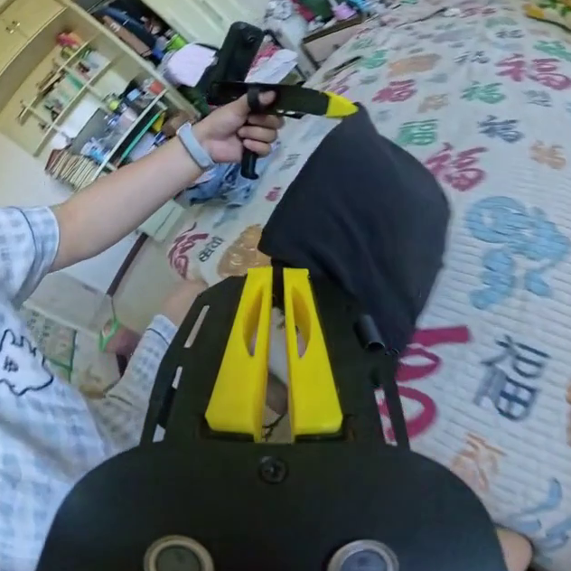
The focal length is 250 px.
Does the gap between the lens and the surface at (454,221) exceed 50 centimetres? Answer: Nope
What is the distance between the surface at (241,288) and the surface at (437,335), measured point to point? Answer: 26.9 centimetres
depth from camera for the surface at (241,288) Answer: 10.3 centimetres
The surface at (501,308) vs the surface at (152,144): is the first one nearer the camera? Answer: Yep
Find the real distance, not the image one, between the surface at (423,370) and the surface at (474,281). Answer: 12.8 centimetres
